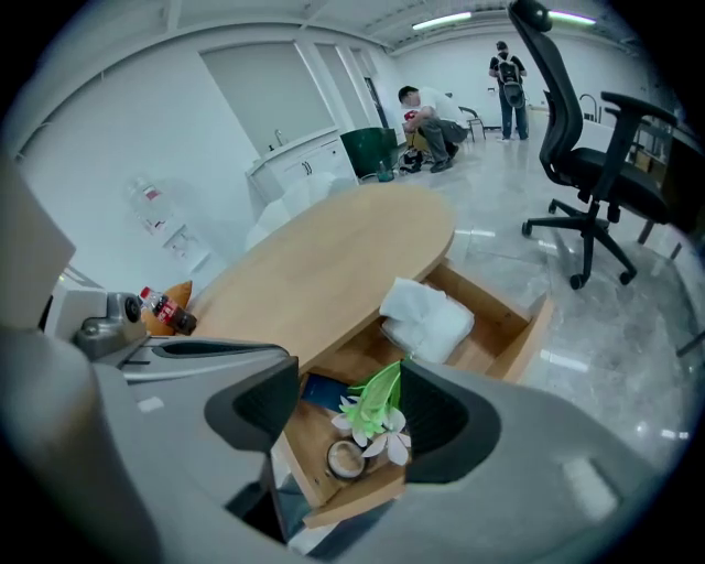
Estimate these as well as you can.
Query: How far is it from the spot at pixel (347, 196) over to the white cloth at (429, 321), in m? Round it.
Result: 0.42
Query: camera to the white cloth at (429, 321) distance pls
Give it in m. Round it.
Result: 0.19
Query: Hey, which is nearer the camera, the spot at pixel (246, 155) or the spot at pixel (355, 277)?
Result: spot at pixel (355, 277)
Query: Tell me the distance from the viewpoint to the spot at pixel (329, 182). Give it in m. Round it.
Result: 0.95
Query: How much is the distance from the spot at pixel (329, 182) to the spot at pixel (246, 155), in m? Round it.
Result: 1.14
Query: What distance is there between the spot at pixel (349, 251) and the spot at pixel (290, 305), in m? Round it.
Result: 0.13
Query: how far away is the spot at pixel (347, 196) from the camera in this shot
Give it in m. Round it.
Result: 0.47
